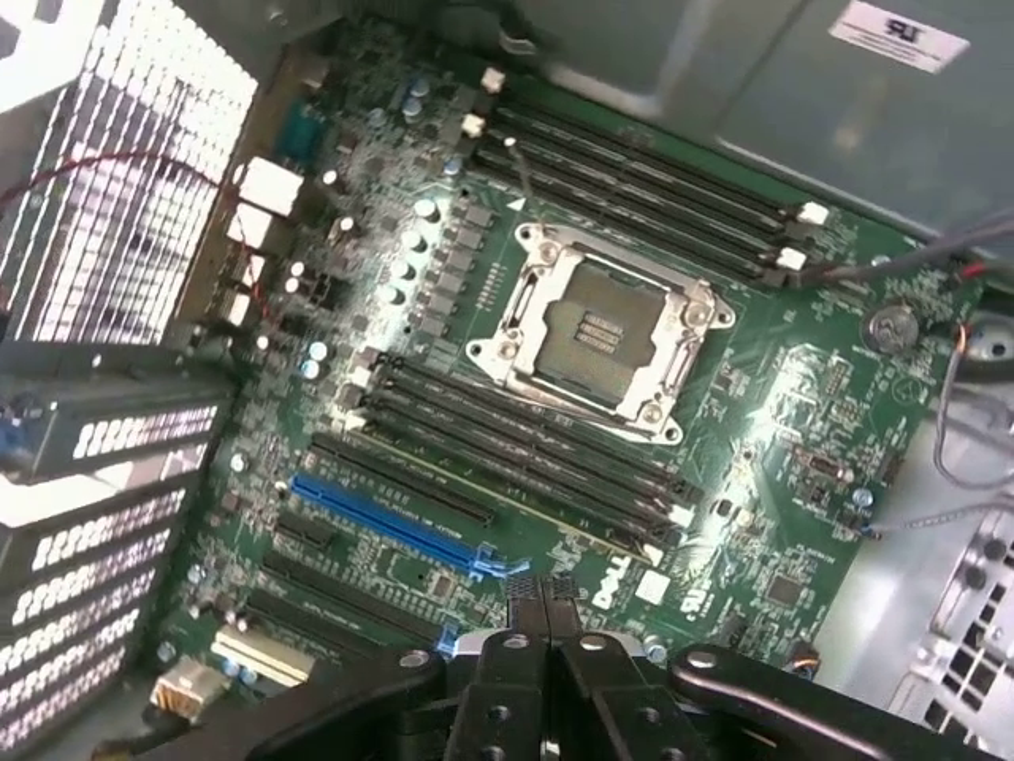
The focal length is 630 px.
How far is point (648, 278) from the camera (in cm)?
27.1
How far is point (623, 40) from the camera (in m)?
0.228
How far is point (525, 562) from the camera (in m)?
0.284
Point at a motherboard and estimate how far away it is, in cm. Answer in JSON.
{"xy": [536, 352], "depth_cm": 27.5}
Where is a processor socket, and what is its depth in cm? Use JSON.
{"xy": [604, 328], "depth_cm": 27.7}
